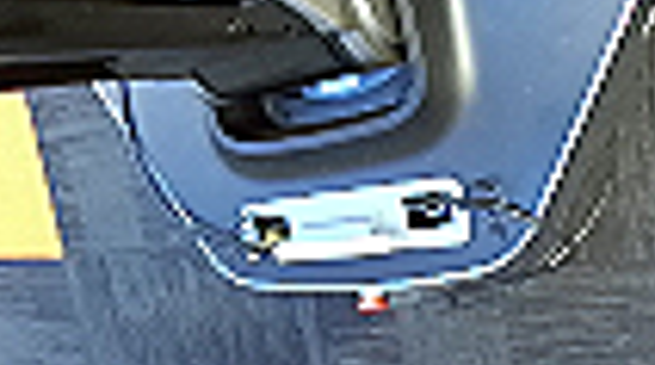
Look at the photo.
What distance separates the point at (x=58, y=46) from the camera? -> Estimated at 22.6 centimeters.
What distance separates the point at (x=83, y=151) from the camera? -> Estimated at 106.9 centimeters.
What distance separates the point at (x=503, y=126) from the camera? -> Estimated at 39.8 centimeters.
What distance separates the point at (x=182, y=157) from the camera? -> Estimated at 56.4 centimeters.
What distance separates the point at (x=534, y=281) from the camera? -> Estimated at 71.5 centimeters.
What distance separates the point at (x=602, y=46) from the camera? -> Estimated at 35.4 centimeters.
